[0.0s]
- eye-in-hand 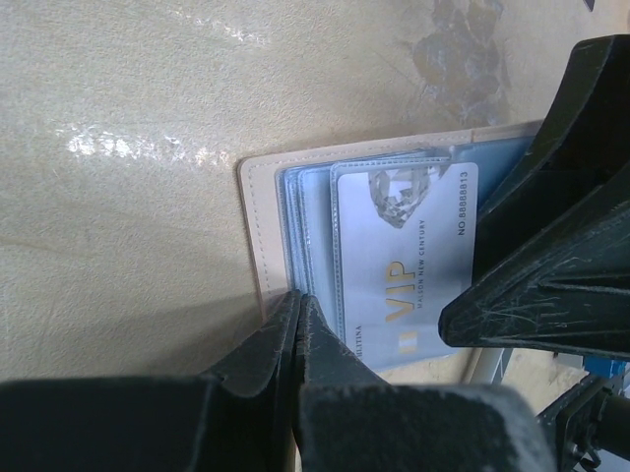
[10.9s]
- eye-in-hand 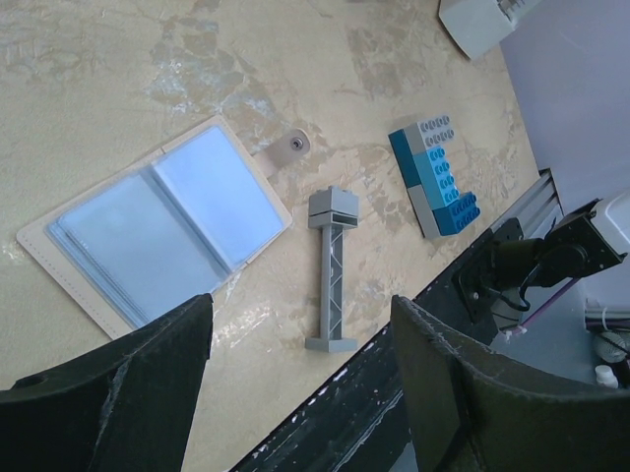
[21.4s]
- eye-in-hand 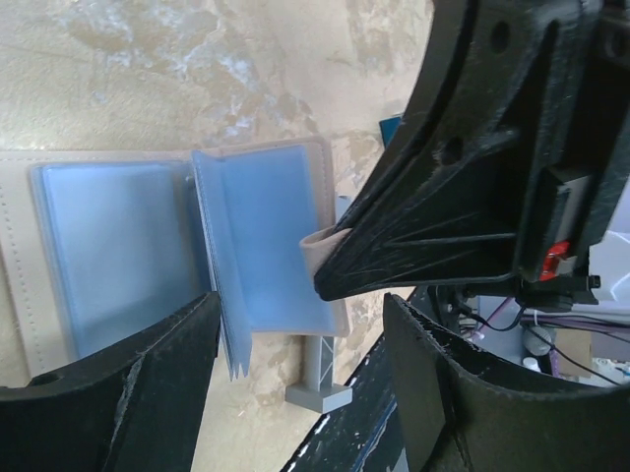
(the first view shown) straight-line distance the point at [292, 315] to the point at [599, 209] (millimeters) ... 96
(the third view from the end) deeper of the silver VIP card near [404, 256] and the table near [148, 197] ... silver VIP card
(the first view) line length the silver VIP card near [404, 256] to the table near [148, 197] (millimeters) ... 92
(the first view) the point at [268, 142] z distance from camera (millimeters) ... 138
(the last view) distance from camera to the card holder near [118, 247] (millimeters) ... 168
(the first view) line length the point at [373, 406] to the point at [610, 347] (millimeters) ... 130
